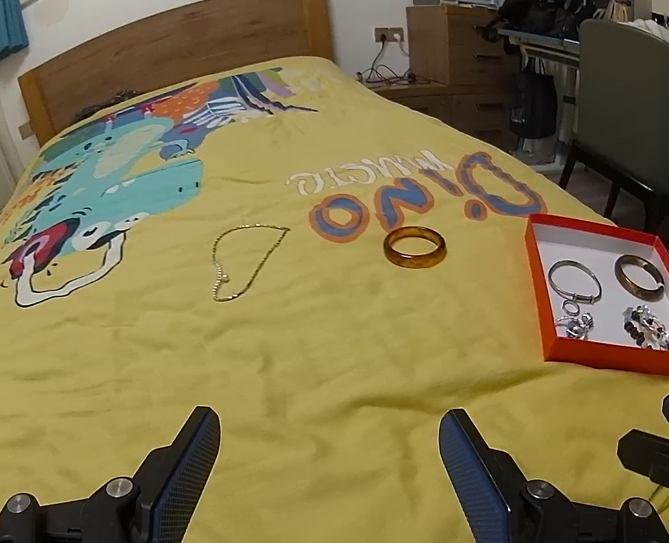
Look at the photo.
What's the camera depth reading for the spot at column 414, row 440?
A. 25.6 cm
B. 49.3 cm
A.
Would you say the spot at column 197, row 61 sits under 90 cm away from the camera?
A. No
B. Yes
A.
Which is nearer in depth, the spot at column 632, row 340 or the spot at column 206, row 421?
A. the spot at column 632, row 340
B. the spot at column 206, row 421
B.
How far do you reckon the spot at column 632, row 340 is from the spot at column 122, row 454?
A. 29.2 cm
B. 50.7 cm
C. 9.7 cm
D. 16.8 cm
B.
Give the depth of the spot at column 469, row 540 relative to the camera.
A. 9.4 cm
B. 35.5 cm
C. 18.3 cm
C.
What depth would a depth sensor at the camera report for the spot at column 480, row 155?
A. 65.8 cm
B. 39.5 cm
A.
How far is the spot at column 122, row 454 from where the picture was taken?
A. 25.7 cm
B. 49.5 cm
A.
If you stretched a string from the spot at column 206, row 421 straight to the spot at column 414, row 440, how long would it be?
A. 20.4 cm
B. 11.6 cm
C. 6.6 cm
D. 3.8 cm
A.
